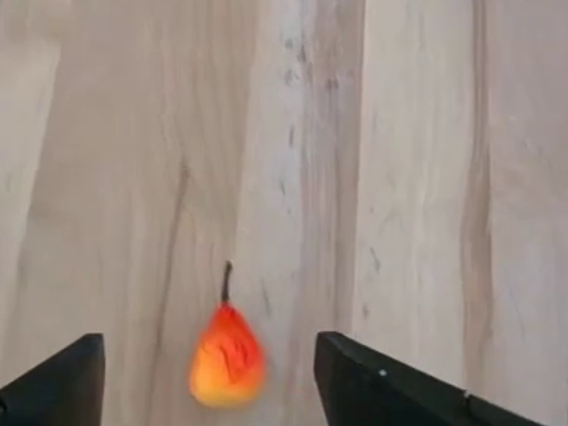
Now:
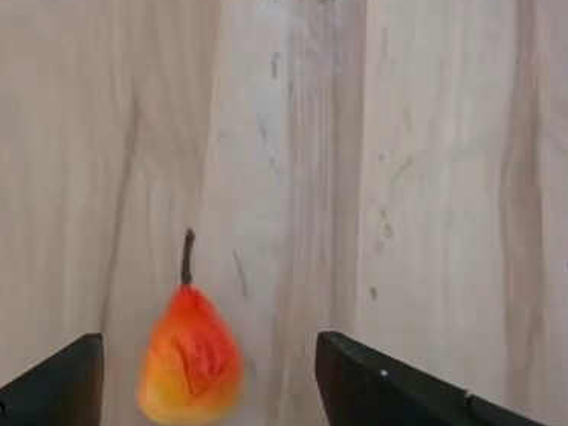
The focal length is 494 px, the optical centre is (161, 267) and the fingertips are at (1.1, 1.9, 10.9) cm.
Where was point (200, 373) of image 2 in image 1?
[237, 367]
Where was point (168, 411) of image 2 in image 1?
[213, 395]
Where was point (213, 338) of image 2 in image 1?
[246, 341]
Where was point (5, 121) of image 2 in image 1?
[81, 176]
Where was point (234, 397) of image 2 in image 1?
[260, 386]
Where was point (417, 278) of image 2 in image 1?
[398, 301]
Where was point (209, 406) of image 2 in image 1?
[243, 392]
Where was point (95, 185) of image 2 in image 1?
[153, 226]
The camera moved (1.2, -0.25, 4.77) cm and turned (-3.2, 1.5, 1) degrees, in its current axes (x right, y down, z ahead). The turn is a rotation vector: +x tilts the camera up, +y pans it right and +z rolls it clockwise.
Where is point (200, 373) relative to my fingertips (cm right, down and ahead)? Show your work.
Same point in image 1: (237, 367)
Lens distortion: small
Corrected for the turn = (237, 367) rotated by (3.2, -1.5, -1) degrees = (225, 337)
Shift in y = 337 - 373 = -36 px
Pixels from centre = 337 - 267 = 70 px
Depth = (focal length * move down - pixels from centre * move ahead) / shift = (494 * (-0.25) - 70 * 4.77) / (-36) = (-123.5 - 333.9) / (-36) = -457.4 / (-36) = 12.7 cm
Right of the camera = (x - centre x) * depth / focal length = (200 - 161) * 12.7 / 494 = 1.0 cm
Down from the camera = (y - centre y) * depth / focal length = (373 - 267) * 12.7 / 494 = 2.7 cm
From the fingertips = (right, down, depth) - fingertips = (1.0, 2.7, 12.7) - (1.1, 1.9, 10.9) = (-0.1, 0.8, 1.8) cm
Between the fingers? maybe
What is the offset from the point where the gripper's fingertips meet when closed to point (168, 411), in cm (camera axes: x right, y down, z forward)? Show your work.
Same point in image 1: (213, 395)
Lens distortion: small
Corrected for the turn = (213, 395) rotated by (3.2, -1.5, -1) degrees = (201, 365)
Shift in y = 365 - 411 = -46 px
Pixels from centre = 365 - 267 = 98 px
Depth = (focal length * move down - pixels from centre * move ahead) / shift = (494 * (-0.25) - 98 * 4.77) / (-46) = (-123.5 - 467.46) / (-46) = -590.96 / (-46) = 12.8 cm
Right of the camera = (x - centre x) * depth / focal length = (168 - 161) * 12.8 / 494 = 0.2 cm
Down from the camera = (y - centre y) * depth / focal length = (411 - 267) * 12.8 / 494 = 3.7 cm
From the fingertips = (right, down, depth) - fingertips = (0.2, 3.7, 12.8) - (1.1, 1.9, 10.9) = (-0.9, 1.8, 1.9) cm
Between the fingers? no
